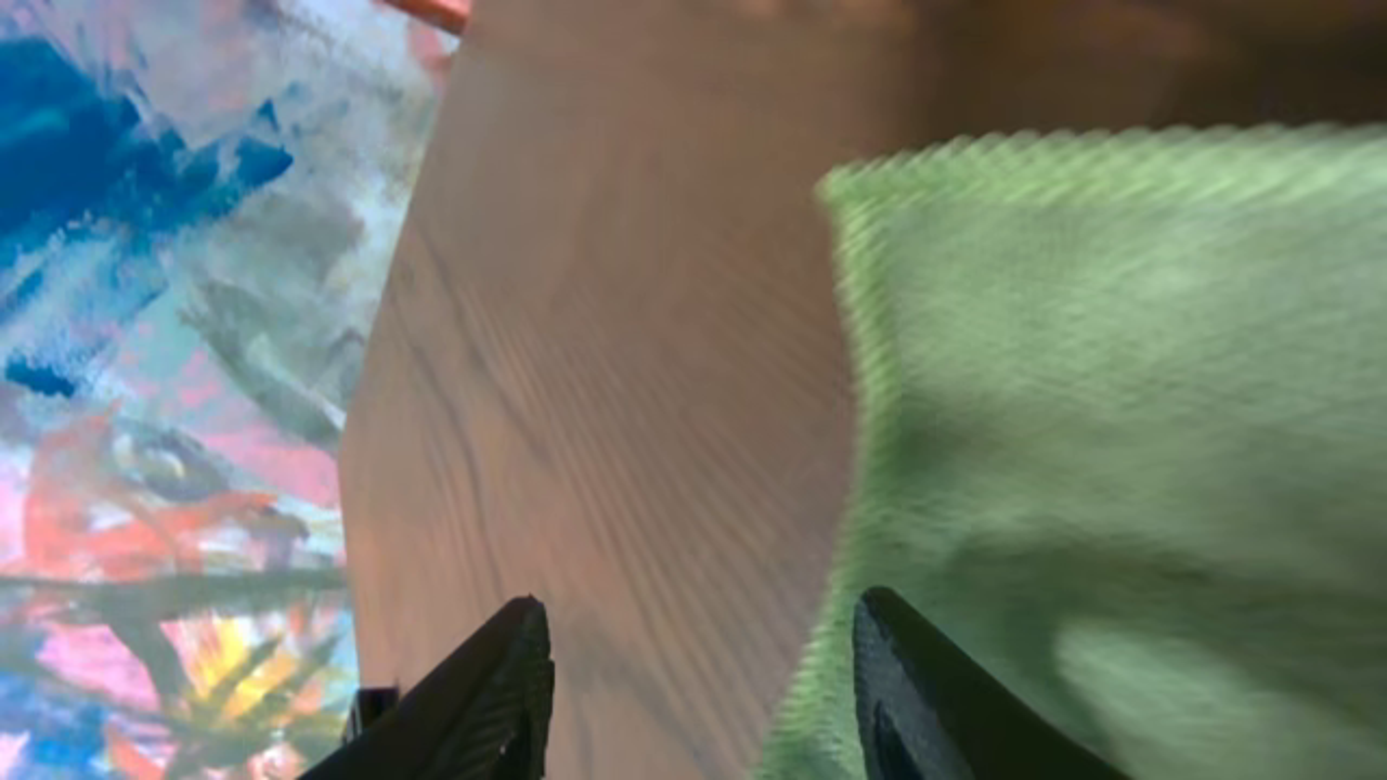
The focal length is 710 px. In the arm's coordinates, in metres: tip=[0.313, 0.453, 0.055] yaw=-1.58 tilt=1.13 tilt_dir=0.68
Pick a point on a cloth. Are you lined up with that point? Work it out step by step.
Cloth: at (1115, 289)
Spot straight below the gripper: (956, 645)
Offset right in the picture ≈ 0.045 m
Offset up in the picture ≈ 0.048 m
Picture right, in the arm's axes = (cos(yaw), sin(yaw)) = (cos(-1.58), sin(-1.58)) = (-0.009, -1.000)
Picture up, in the arm's axes = (-sin(yaw), cos(yaw)) = (1.000, -0.009)
Move = offset right × picture right + offset up × picture up = 0.045 × (-0.009, -1.000) + 0.048 × (1.000, -0.009) = (0.048, -0.045) m
Goal = tip + move = (0.313, 0.453) + (0.048, -0.045) = (0.361, 0.408) m
Distance to move = √(0.048² + (-0.045)²) = 0.066 m
Lined up (within 0.02 m)? 0.066 ≥ 0.02, so no
